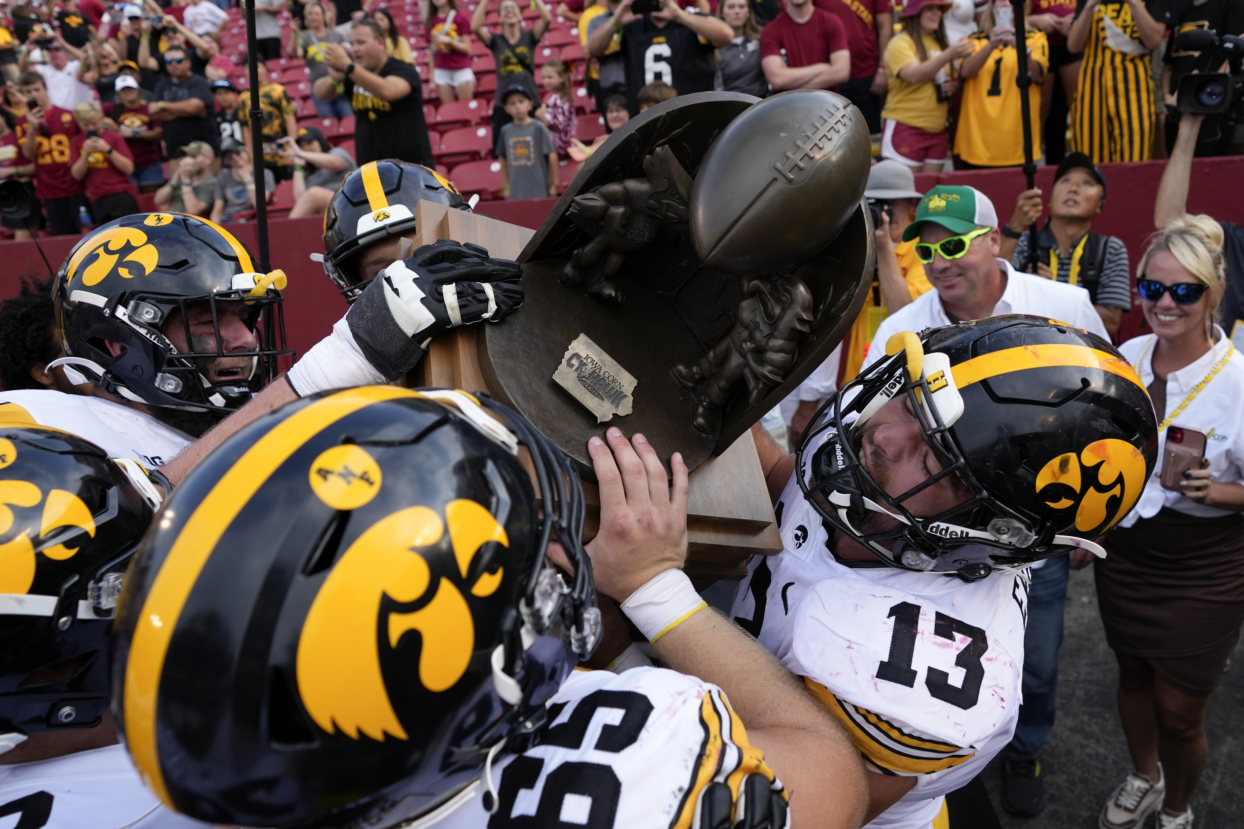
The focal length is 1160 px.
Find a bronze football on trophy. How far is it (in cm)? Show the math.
Pixel: (780, 182)
Opposite edges: (705, 261), (850, 102)
Apparent size = sqrt((850 - 705)^2 + (261 - 102)^2) = 215 px
Actual size: about 20.8 cm
Depth = focal length * actual size / apparent size = 1160 * 20.8 / 215 = 112.2 cm
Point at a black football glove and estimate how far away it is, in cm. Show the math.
Pixel: (431, 301)
Opposite edges: (355, 338), (514, 261)
Apparent size = sqrt((514 - 355)^2 + (338 - 261)^2) = 177 px
Actual size: about 18.8 cm
Depth = focal length * actual size / apparent size = 1160 * 18.8 / 177 = 123.2 cm
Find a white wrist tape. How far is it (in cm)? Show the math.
Pixel: (332, 364)
Opposite edges: (285, 378), (362, 356)
Apparent size = sqrt((362 - 285)^2 + (378 - 356)^2) = 80 px
Actual size: about 8.8 cm
Depth = focal length * actual size / apparent size = 1160 * 8.8 / 80 = 127.6 cm
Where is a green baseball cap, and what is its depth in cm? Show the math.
Pixel: (953, 210)
Opposite edges: (907, 225), (993, 205)
Apparent size = sqrt((993 - 907)^2 + (225 - 205)^2) = 88 px
Actual size: about 16.8 cm
Depth = focal length * actual size / apparent size = 1160 * 16.8 / 88 = 221.5 cm
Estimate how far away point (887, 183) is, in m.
2.64
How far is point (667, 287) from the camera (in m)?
1.38
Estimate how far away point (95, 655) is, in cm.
110.0
